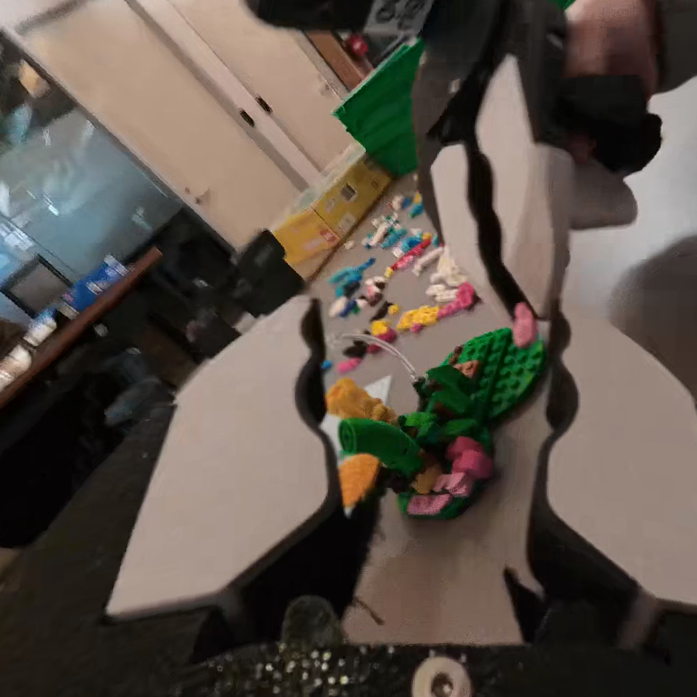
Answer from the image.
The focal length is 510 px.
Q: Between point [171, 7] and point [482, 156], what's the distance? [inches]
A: About 202.5 inches apart.
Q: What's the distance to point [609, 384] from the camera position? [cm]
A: Close to 8.8 centimetres.
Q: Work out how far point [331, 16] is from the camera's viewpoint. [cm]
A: Maybe 20.4 centimetres.
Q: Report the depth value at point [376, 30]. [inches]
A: That's 8.6 inches.
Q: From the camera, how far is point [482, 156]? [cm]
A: The camera is 19.5 centimetres from point [482, 156].
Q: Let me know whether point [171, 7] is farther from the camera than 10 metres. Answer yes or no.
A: no
